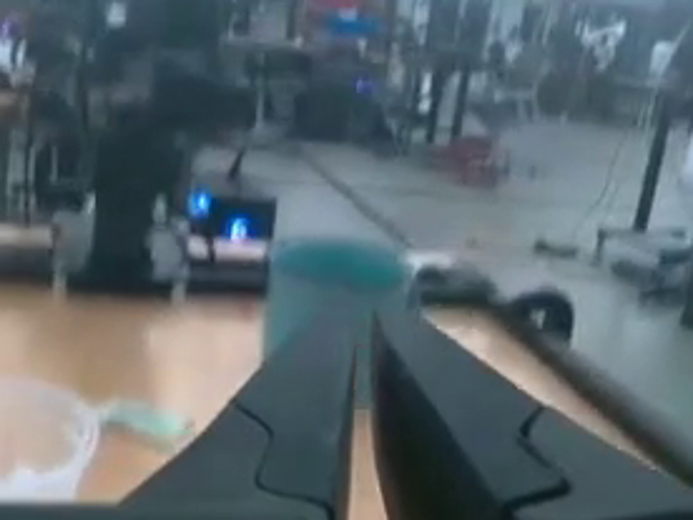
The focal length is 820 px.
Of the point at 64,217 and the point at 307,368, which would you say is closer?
the point at 307,368

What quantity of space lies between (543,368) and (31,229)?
525mm

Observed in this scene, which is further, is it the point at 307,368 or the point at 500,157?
the point at 500,157

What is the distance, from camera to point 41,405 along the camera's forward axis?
0.432 meters

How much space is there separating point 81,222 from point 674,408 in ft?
8.313

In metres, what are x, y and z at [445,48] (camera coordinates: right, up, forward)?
(0.543, 1.172, 4.539)

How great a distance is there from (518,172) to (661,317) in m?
1.276

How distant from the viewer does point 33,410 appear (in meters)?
0.433

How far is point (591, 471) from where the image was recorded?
66mm

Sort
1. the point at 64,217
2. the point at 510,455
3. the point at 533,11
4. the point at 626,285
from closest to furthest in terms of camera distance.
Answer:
the point at 510,455
the point at 64,217
the point at 626,285
the point at 533,11

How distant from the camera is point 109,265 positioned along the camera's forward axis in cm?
74.5

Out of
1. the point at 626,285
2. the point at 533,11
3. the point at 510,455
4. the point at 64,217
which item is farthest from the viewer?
the point at 533,11

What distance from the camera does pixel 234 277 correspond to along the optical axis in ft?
2.563

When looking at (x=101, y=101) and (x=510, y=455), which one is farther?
(x=101, y=101)

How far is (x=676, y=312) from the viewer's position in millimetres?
3904

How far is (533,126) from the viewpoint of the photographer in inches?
183.64

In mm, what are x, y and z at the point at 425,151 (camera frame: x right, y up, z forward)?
(442, 621, 4700)

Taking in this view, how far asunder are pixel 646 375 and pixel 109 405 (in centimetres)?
286.7

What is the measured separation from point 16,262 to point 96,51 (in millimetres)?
240

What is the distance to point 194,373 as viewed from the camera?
2.001ft

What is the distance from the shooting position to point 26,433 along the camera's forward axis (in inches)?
17.12

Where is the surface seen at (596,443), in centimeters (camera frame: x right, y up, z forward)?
(2.1, -1.5, 7.2)

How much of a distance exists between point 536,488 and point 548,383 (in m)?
0.651
